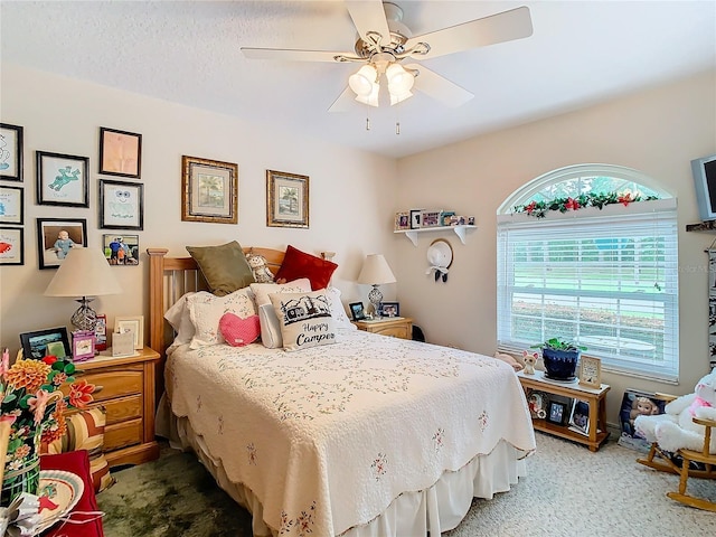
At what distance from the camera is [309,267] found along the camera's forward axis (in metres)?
3.36

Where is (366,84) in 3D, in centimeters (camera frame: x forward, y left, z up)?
(184, -4, 91)

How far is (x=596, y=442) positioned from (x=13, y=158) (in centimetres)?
428

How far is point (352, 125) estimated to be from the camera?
340 cm

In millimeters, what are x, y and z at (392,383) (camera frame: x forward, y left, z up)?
(1812, -166, -557)

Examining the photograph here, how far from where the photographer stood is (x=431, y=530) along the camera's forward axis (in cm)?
167

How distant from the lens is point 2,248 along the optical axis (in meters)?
2.30

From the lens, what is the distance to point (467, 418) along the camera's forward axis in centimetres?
187

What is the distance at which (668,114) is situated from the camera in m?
2.59

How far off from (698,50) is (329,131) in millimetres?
2641

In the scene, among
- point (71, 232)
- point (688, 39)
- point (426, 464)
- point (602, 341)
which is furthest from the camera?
point (602, 341)

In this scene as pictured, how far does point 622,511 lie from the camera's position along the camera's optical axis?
197cm

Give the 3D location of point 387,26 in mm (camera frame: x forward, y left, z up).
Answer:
(1611, -128, 1046)

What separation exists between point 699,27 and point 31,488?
3327 mm

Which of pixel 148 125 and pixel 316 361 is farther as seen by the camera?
pixel 148 125

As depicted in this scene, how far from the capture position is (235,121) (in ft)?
10.6

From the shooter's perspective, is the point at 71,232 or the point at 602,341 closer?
the point at 71,232

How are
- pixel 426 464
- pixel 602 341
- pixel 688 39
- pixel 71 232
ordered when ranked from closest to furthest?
pixel 426 464
pixel 688 39
pixel 71 232
pixel 602 341

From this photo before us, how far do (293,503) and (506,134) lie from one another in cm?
337

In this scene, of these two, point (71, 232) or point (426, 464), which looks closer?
point (426, 464)

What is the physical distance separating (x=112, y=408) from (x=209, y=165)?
1.93m

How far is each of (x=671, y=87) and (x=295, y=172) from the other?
2.99 m

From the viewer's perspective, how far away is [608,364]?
115 inches
